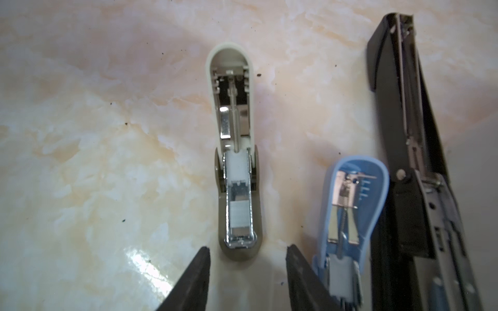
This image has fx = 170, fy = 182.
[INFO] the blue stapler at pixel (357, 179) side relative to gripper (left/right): Right.
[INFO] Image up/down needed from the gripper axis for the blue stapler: Up.
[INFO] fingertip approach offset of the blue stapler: 13 mm.
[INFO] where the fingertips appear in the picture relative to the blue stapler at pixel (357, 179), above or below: Below.
